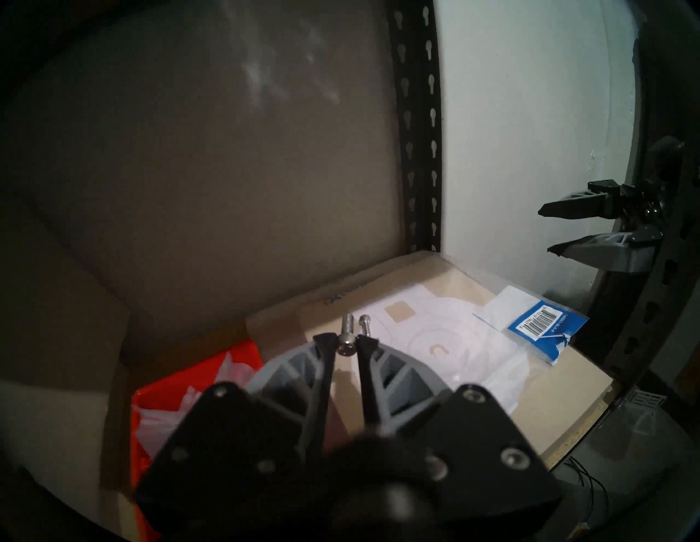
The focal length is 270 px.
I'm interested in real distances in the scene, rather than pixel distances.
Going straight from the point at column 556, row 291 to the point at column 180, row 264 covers 98 cm.
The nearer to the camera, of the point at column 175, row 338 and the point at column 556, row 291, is the point at column 175, row 338.
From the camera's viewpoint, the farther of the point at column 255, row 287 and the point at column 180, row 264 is the point at column 255, row 287.
